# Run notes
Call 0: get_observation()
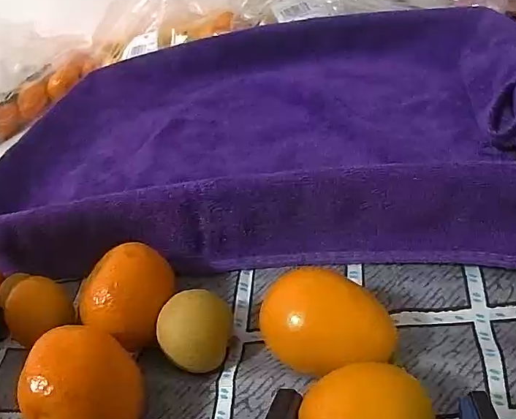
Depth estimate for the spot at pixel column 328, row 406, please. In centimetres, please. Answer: 9.5 cm.
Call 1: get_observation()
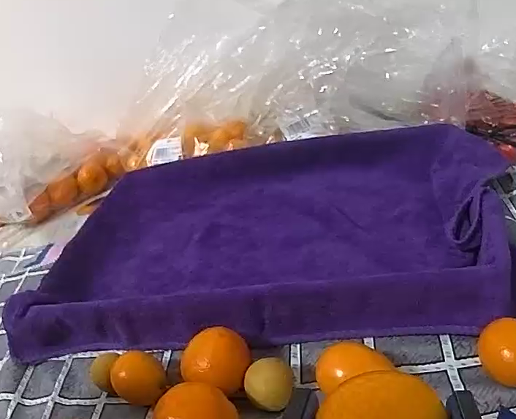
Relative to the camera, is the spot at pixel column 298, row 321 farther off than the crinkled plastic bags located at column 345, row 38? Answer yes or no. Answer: No.
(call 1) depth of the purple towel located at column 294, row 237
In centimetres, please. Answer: 33.6 cm.
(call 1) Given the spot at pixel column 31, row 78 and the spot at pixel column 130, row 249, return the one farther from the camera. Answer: The spot at pixel column 31, row 78.
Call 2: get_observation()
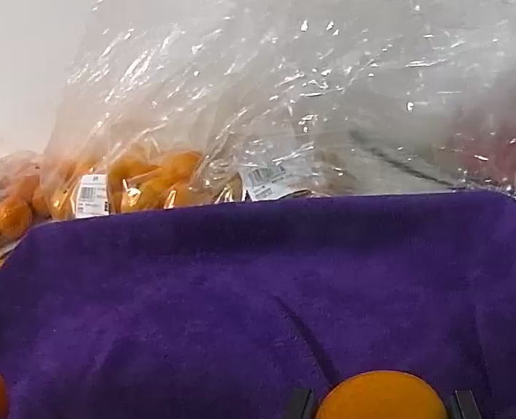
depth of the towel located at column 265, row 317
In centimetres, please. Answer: 22.3 cm.
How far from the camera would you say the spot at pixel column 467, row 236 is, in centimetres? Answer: 21.8 cm.
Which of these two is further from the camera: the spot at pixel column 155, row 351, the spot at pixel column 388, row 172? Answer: The spot at pixel column 388, row 172.
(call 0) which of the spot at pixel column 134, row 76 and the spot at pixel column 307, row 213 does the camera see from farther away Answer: The spot at pixel column 134, row 76.
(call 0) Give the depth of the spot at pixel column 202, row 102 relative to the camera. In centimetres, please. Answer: 31.4 cm.
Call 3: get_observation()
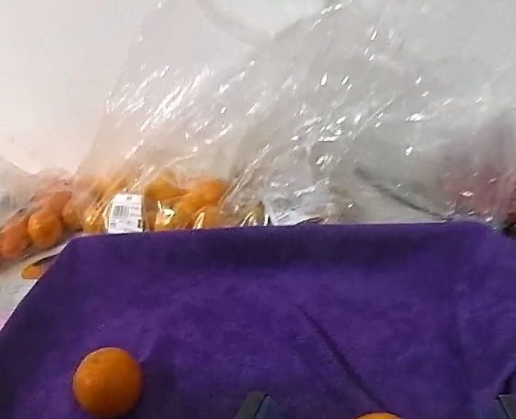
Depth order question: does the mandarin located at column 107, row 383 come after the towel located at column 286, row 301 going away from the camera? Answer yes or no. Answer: No.
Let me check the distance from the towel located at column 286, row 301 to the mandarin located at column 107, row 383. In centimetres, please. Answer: 12.5 cm.
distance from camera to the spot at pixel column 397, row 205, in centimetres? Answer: 32.0 cm.
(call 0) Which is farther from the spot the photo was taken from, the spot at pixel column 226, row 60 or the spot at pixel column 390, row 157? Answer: The spot at pixel column 226, row 60.
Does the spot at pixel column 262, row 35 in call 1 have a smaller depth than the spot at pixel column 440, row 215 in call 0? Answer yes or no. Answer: No.
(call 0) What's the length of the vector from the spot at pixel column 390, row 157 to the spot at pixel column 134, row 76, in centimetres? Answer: 24.4 cm.
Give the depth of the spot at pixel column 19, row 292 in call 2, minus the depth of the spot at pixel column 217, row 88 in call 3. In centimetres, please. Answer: -11.4 cm.
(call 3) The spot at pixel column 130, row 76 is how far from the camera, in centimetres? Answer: 38.2 cm.
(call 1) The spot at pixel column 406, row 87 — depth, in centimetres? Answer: 38.4 cm.
